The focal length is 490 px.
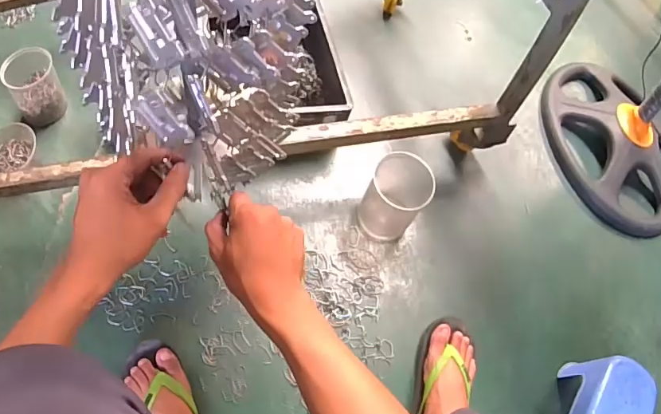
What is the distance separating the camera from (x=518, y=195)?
0.96 metres

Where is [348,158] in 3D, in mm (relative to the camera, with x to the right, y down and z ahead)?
(36, -93, 956)

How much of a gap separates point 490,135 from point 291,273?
1.918ft

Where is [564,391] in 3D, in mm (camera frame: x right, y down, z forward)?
(455, 337, 799)

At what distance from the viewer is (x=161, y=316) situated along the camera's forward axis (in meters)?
0.73

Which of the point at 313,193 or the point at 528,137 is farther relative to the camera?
the point at 528,137

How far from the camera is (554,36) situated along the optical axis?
67.2 centimetres

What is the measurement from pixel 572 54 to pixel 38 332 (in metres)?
1.35

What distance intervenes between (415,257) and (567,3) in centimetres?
49.1

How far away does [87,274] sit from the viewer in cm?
36.2

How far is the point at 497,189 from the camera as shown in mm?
967

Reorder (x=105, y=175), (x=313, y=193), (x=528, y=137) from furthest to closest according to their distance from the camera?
(x=528, y=137) > (x=313, y=193) > (x=105, y=175)

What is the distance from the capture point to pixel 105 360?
0.66 metres

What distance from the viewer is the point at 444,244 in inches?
34.68

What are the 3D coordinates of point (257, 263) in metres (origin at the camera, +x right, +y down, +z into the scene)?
(-0.068, 0.053, 0.453)

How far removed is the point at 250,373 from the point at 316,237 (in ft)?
0.84

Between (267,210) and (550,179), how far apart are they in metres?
0.77

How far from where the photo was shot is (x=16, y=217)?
29.41 inches

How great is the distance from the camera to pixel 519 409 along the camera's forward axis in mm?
774

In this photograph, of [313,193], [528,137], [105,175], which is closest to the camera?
[105,175]

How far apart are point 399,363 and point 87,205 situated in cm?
57.5
